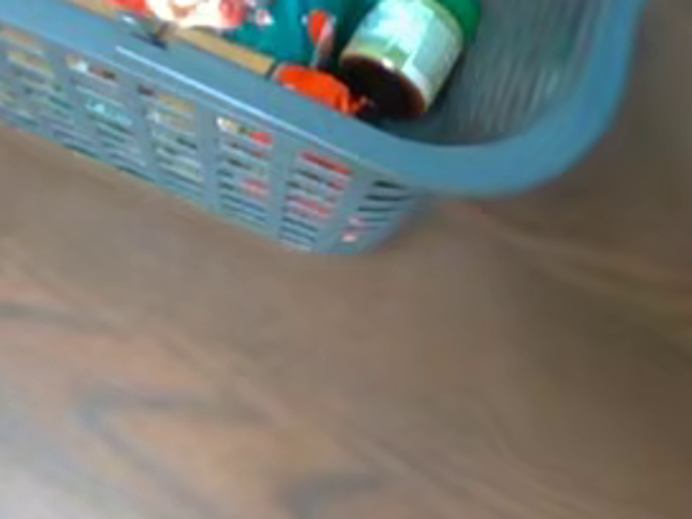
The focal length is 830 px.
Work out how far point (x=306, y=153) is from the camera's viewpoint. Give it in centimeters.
It's about 34.1 centimeters away.
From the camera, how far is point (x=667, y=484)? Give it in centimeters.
55.3 centimeters from the camera.
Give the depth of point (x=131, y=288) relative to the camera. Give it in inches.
Depth: 21.4 inches.
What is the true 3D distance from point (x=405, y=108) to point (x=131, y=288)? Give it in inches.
Best guess: 8.5 inches.
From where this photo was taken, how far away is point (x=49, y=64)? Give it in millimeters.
About 361 millimeters from the camera.
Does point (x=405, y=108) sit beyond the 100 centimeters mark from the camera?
No.
